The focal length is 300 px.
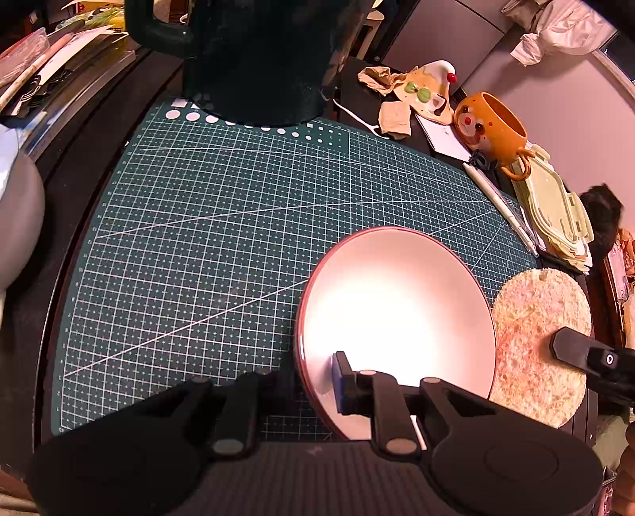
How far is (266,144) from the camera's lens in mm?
220

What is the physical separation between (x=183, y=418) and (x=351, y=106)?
0.329 meters

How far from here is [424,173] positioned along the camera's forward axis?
0.887 ft

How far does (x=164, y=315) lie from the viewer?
15.8 cm

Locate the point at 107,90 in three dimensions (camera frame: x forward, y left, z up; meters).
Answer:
(0.193, 0.214, 0.206)

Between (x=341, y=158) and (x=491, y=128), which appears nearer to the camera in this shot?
(x=341, y=158)

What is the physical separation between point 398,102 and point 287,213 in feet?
0.739

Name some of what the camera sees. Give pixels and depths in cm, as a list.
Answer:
- cutting mat (222, 237): 18.5 cm
- bowl (397, 301): 15.8 cm

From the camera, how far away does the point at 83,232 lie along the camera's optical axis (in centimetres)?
15.8

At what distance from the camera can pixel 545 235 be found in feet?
1.009

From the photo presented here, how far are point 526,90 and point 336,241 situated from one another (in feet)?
5.255

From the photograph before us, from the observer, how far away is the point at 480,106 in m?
0.274

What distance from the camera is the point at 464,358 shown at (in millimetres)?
147

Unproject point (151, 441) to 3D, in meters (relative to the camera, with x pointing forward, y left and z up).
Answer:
(0.056, 0.039, -0.036)

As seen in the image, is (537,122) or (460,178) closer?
(460,178)

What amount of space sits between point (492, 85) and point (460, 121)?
4.867 feet

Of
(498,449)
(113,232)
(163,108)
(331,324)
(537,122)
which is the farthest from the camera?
(537,122)

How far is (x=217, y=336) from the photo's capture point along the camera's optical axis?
16.5 centimetres
